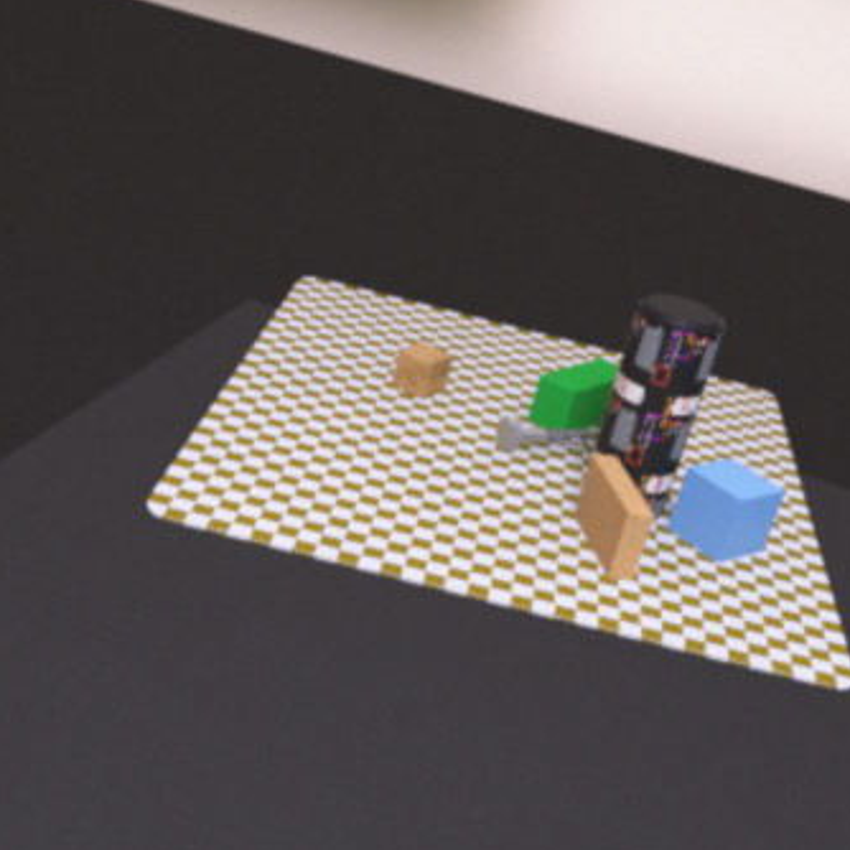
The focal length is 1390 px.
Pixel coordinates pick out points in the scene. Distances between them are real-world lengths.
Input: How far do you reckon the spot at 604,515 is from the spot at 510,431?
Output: 4.8 in
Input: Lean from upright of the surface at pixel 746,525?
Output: 1°
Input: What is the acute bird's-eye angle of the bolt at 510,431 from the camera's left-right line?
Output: 19°
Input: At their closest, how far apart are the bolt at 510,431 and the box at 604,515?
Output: 3.0 in
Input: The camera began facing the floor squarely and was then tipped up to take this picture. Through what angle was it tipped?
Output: 67°
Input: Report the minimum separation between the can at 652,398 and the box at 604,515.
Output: 0.2 in
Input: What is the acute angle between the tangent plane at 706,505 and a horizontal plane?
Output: 90°
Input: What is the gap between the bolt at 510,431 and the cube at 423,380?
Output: 2.6 in
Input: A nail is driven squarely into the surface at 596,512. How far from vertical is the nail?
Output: 90°
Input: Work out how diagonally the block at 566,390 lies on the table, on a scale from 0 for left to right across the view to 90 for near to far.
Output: 50°
